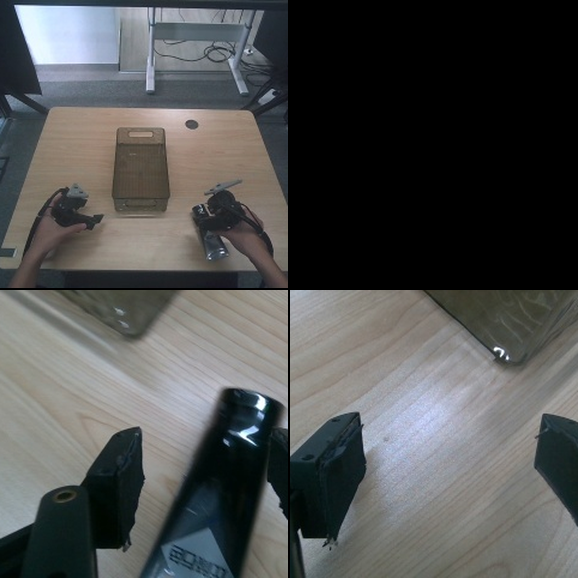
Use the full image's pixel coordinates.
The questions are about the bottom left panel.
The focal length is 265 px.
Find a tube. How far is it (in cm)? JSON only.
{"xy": [224, 487], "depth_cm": 13.0}
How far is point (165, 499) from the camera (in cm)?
16.2
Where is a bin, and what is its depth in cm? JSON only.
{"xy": [120, 301], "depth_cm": 17.9}
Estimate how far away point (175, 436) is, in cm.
16.9
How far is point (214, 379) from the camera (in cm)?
17.4
